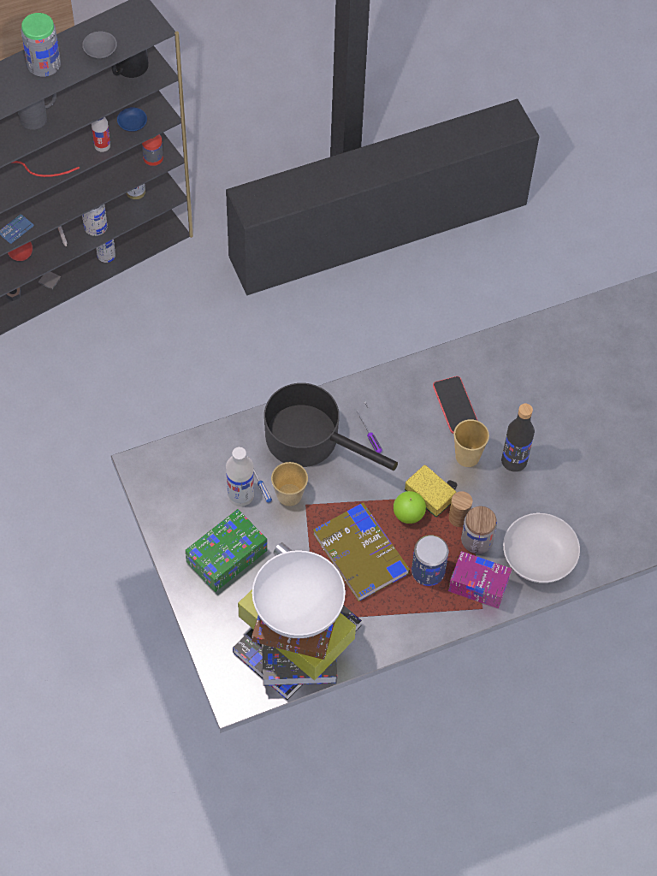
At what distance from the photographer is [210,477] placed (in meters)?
4.25

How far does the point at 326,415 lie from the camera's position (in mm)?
4334

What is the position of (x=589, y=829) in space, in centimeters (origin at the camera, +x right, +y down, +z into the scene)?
(65.0, 97.4, 467.3)

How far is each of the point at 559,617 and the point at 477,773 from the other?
49.0 cm

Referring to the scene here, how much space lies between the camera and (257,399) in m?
5.26

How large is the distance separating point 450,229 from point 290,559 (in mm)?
1916

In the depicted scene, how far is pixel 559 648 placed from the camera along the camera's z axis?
4.91 metres

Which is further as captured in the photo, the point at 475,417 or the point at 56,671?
the point at 56,671

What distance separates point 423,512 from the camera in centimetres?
416.8

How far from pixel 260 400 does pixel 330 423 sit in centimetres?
95.9

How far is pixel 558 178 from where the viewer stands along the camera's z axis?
222.95 inches

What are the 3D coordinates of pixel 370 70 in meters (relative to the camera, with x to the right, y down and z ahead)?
(0.132, -1.145, 5.853)

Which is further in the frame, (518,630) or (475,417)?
(518,630)

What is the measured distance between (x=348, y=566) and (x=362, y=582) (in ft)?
0.15

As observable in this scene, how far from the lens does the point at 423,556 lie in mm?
4042

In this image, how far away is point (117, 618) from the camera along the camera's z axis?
193.92 inches

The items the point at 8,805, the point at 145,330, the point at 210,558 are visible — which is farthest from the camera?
the point at 145,330
